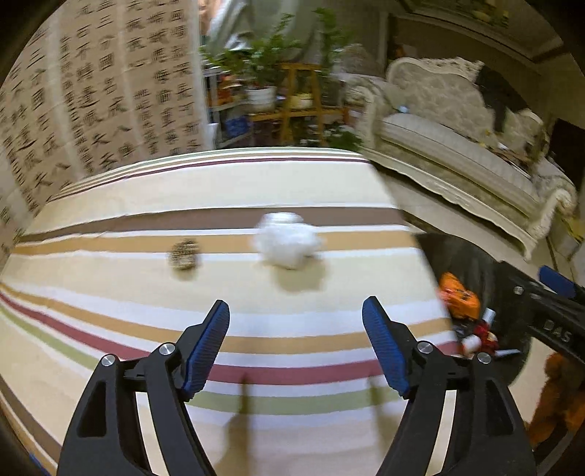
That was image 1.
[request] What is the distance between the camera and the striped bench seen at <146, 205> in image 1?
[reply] About 0.246 m
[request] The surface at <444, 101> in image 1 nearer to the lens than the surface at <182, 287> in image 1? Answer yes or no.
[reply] No
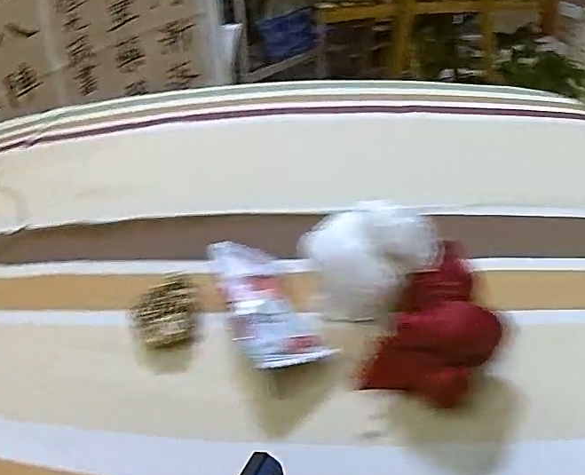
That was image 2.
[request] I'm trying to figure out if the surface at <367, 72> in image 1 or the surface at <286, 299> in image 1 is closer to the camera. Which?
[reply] The surface at <286, 299> in image 1
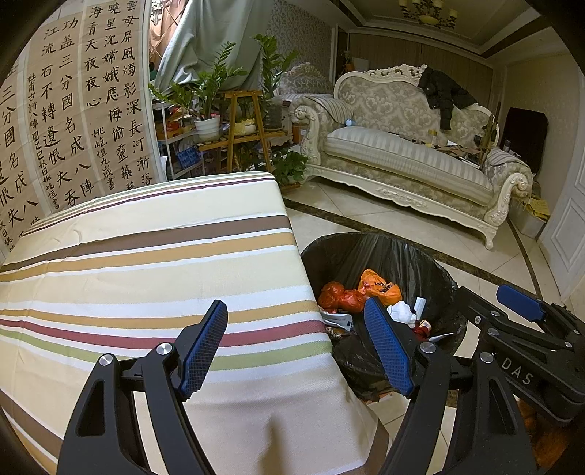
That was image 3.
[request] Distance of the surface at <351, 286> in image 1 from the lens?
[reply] About 0.171 m
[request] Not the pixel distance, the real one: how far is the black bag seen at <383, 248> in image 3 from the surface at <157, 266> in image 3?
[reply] About 0.363 m
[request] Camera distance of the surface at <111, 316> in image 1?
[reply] About 0.140 m
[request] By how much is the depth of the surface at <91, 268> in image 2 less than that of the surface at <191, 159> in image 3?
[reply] 1.071 m
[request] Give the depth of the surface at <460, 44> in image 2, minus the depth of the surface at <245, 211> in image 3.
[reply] 1.017 m
